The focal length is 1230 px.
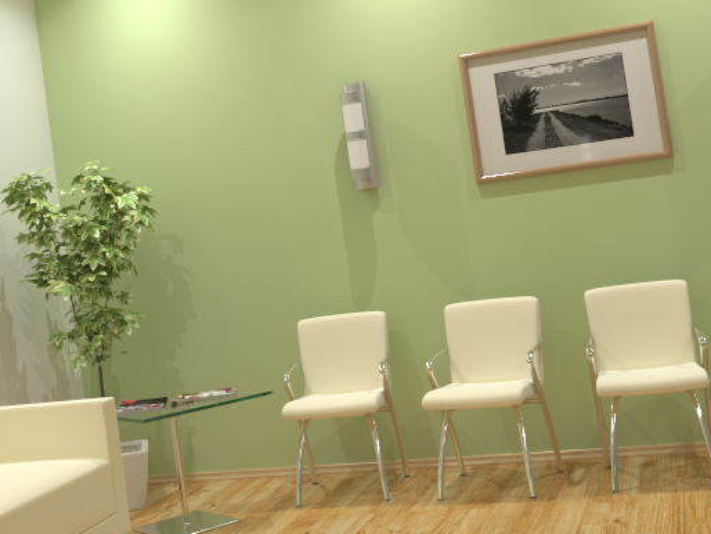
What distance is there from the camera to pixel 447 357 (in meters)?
6.73

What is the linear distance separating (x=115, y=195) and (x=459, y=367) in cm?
207

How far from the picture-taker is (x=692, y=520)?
521 centimetres

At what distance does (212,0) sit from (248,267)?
5.09ft

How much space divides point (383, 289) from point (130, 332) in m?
1.40

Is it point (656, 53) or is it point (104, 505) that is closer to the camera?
point (104, 505)

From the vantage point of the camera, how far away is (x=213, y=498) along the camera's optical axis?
6.66 m

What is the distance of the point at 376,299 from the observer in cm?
681

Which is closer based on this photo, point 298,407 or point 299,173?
point 298,407

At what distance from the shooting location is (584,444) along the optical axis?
6.57 metres

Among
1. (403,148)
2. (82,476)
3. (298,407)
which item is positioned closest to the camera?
(82,476)

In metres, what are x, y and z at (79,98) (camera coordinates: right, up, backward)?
(-1.65, 1.00, -7.21)

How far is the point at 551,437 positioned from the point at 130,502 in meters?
2.22

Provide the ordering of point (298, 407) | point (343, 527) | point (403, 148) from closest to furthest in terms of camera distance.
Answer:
point (343, 527)
point (298, 407)
point (403, 148)

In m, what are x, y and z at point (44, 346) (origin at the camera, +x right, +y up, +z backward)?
(-1.78, -0.46, -6.96)

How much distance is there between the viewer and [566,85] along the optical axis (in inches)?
254

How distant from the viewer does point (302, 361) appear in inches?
264

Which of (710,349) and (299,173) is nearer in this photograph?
(710,349)

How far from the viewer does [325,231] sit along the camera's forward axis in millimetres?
6854

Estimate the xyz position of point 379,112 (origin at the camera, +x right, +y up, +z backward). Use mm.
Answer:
(132, 845, -6719)

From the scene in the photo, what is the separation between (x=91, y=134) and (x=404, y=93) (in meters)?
1.92

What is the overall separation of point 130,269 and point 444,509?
229 cm

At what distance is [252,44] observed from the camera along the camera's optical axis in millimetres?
6884
